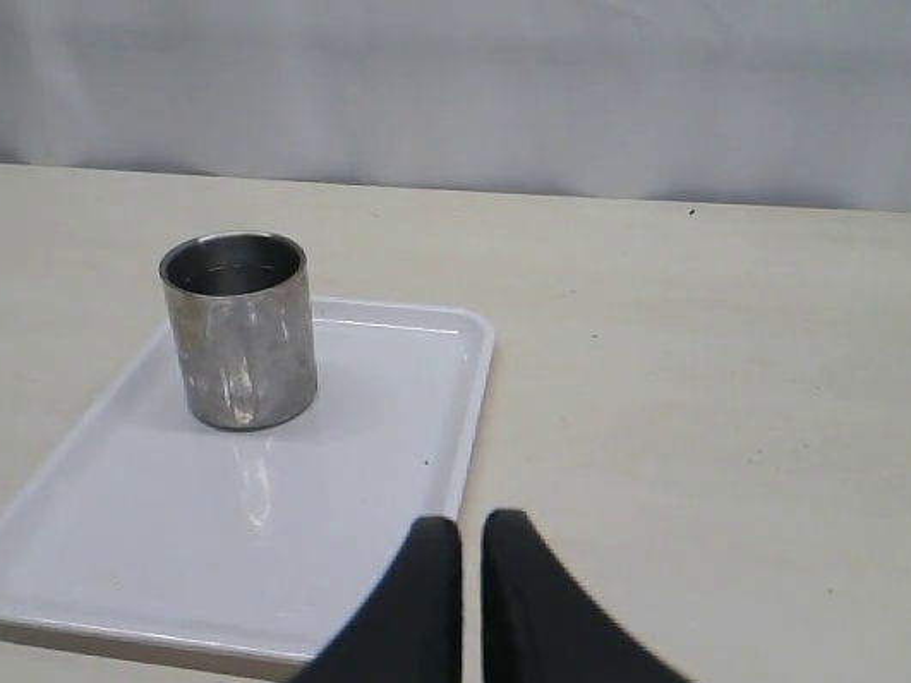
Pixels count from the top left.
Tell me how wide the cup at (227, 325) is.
6.7 cm

